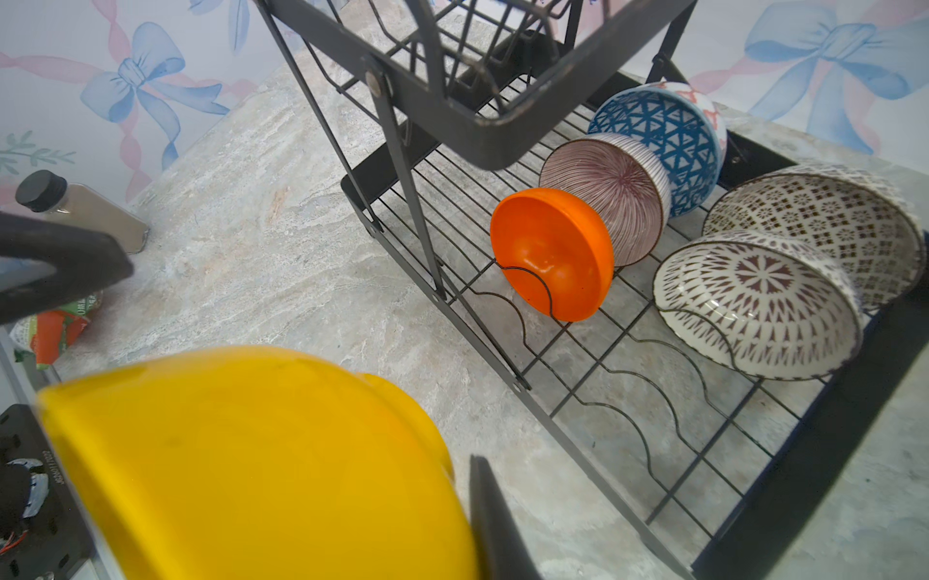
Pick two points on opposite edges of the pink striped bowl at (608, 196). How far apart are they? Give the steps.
Actual size ≈ 9.8 cm
Edge pixels: (569, 141), (659, 236)
Apparent size = sqrt((659 - 569)^2 + (236 - 141)^2) = 131 px
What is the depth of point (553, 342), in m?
0.289
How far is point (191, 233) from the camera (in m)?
0.429
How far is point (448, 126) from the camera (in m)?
0.098
